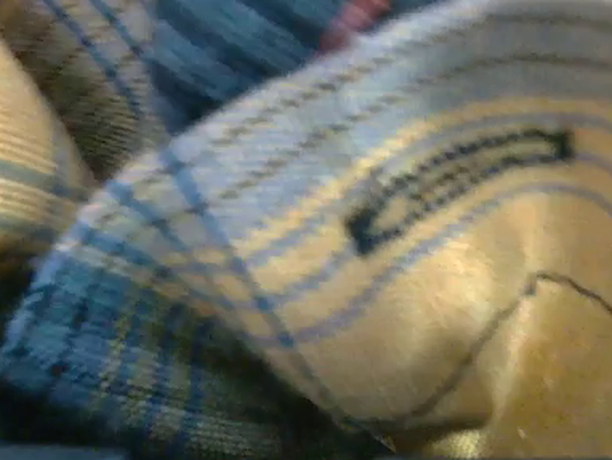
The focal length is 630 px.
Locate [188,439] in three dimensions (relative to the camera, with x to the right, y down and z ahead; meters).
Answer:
(-0.013, 0.023, 0.066)

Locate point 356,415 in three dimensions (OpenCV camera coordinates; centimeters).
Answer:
(0.6, 2.3, 7.7)

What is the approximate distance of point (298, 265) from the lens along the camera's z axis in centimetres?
6.8

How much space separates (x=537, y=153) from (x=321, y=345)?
0.109ft

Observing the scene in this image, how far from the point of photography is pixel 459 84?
0.069 metres

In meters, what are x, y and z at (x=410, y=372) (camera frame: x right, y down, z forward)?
(0.013, 0.017, 0.076)

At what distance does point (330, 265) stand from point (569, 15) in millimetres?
35

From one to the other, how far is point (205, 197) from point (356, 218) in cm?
1.7

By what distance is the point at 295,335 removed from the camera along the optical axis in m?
0.070

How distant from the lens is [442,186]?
0.073 meters

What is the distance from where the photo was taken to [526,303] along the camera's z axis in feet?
0.263

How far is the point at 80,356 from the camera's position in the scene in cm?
6.2

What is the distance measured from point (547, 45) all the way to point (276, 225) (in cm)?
3.4

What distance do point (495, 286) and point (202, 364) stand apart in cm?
3.7

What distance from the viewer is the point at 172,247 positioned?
0.213 feet

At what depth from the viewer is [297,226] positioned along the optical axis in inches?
2.61

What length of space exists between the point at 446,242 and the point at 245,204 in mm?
25

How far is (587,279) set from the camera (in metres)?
0.079
